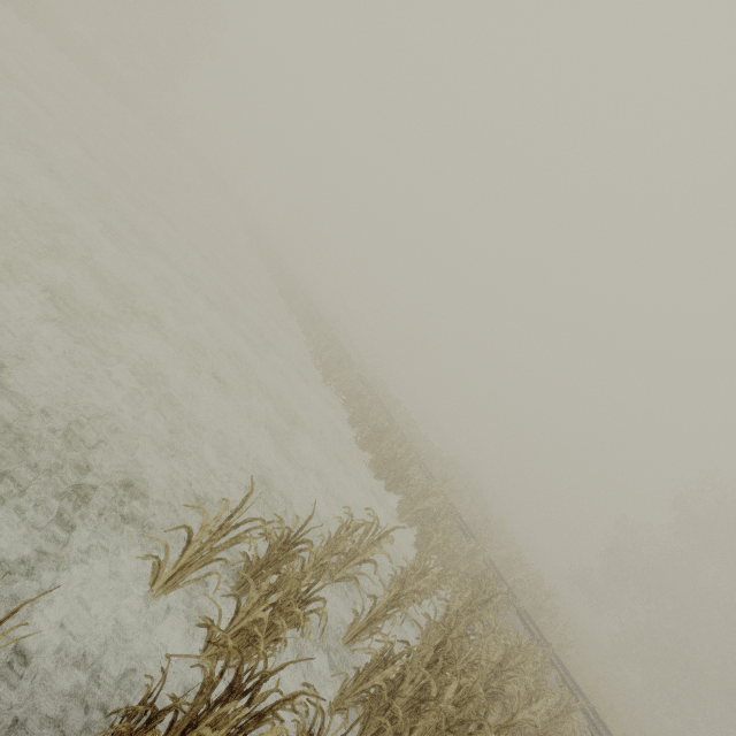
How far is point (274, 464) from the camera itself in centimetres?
890

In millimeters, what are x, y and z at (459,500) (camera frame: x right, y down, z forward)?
(5268, 7653, 21203)

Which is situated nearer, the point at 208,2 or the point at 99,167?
the point at 99,167

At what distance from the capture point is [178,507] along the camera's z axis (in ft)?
17.8

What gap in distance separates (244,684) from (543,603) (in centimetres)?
1904

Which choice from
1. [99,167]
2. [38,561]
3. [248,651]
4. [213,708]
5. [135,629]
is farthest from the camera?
[99,167]

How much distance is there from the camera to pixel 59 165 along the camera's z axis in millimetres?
11891

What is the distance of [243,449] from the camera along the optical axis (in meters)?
8.25

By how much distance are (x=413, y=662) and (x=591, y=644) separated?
111 ft

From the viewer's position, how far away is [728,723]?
2508 centimetres

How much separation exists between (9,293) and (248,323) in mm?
10979

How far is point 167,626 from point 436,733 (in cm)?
334

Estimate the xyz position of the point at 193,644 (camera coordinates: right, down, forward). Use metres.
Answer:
(-1.95, 3.09, 4.11)

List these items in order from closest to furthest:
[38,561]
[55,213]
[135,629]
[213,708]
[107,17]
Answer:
[213,708], [38,561], [135,629], [55,213], [107,17]

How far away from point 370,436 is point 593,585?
33.3 metres

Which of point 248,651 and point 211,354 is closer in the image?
point 248,651

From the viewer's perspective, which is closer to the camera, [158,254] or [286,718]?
[286,718]

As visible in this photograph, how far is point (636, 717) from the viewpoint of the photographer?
905 inches

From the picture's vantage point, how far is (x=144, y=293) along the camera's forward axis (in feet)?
33.6

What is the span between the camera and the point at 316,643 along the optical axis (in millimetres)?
5613
